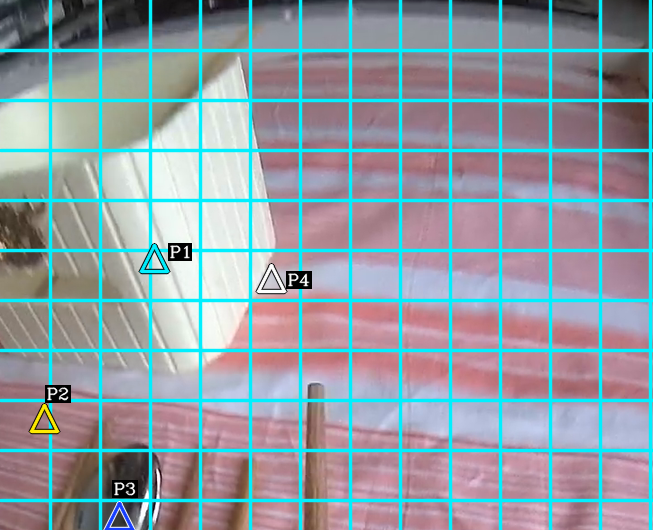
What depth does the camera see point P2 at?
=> 25.5cm
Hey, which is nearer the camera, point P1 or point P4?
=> Point P1
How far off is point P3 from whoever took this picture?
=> 19.3cm
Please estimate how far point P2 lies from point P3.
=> 9.2cm
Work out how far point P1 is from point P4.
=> 10.3cm
